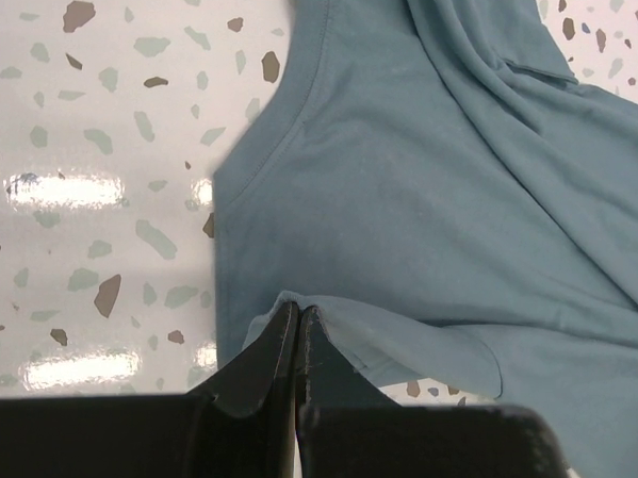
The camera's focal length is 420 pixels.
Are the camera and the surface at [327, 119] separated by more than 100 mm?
yes

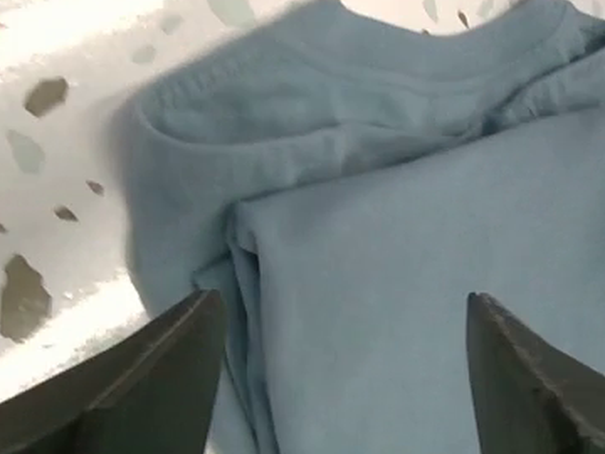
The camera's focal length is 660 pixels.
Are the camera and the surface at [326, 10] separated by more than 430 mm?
no

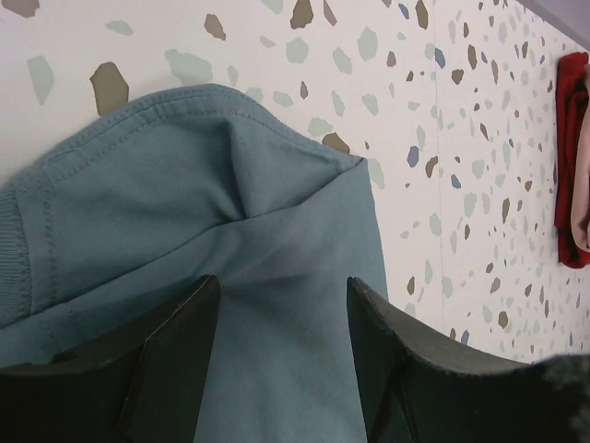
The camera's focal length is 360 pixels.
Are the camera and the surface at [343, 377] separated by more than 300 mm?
no

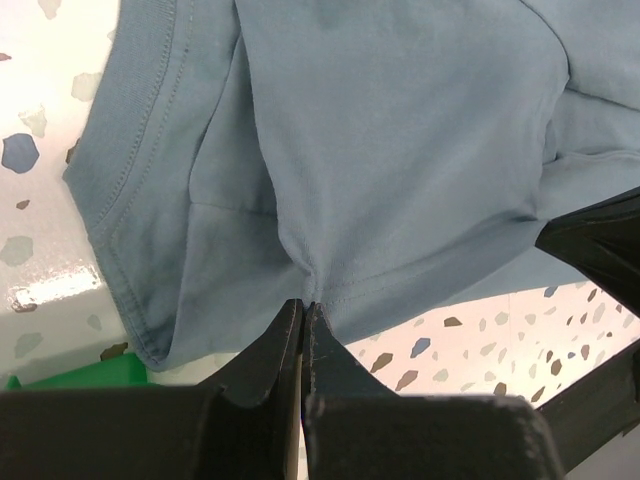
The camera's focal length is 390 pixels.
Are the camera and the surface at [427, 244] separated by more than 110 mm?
yes

